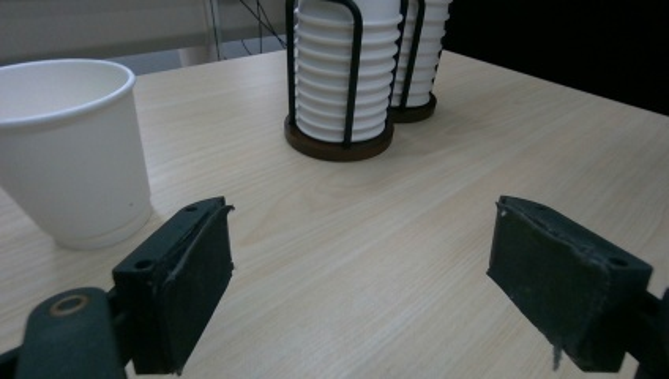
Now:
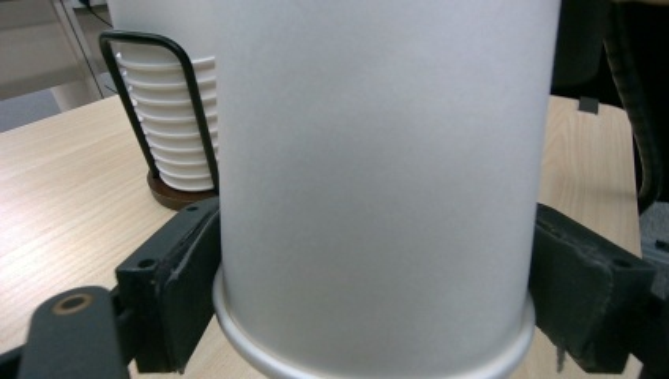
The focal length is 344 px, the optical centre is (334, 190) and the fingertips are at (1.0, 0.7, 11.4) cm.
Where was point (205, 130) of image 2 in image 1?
[354, 87]
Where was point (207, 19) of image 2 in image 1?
out of view
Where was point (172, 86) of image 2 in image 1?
[338, 42]
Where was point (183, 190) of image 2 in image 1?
[316, 138]
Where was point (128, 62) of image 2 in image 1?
[305, 15]
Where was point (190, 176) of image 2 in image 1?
[326, 126]
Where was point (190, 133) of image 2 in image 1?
[339, 87]
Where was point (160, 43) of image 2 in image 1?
[341, 2]
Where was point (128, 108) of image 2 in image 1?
[289, 58]
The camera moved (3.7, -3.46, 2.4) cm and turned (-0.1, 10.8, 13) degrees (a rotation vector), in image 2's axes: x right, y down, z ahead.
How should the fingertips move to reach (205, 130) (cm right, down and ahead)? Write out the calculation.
Same point in image 1: (354, 87)
Lens distortion: small
Corrected for the turn = (354, 87) rotated by (0.1, -10.8, -13) degrees = (265, 91)
Disparity in x = 265 - 205 = 60 px
Pixels from centre = 265 - 334 = -69 px
Depth = (focal length * move right - pixels from centre * move ahead) / disparity = (344 * 3.7 - (-69) * 2.4) / 60 = (1272.8 - (-165.6)) / 60 = 1438.4 / 60 = 24.0 cm
Right of the camera = (x - centre x) * depth / focal length = (205 - 334) * 24.0 / 344 = -9.0 cm
Down from the camera = (y - centre y) * depth / focal length = (130 - 190) * 24.0 / 344 = -4.2 cm
From the fingertips = (right, down, depth) - fingertips = (-9.0, -4.2, 24.0) - (1.0, 0.7, 11.4) = (-10.0, -4.9, 12.6) cm
Would the fingertips close on that exact spot? no
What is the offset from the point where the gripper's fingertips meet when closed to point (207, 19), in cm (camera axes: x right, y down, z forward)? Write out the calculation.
Same point in image 1: out of view, so can't triangulate
Estimated depth: about 21.6 cm
Right of the camera = (x - centre x) * depth / focal length = (207 - 334) * 21.6 / 344 = -8.0 cm
Down from the camera = (y - centre y) * depth / focal length = (19 - 190) * 21.6 / 344 = -10.7 cm
From the fingertips = (right, down, depth) - fingertips = (-8.0, -10.7, 21.6) - (1.0, 0.7, 11.4) = (-9.0, -11.4, 10.2) cm
Would the fingertips close on that exact spot? no
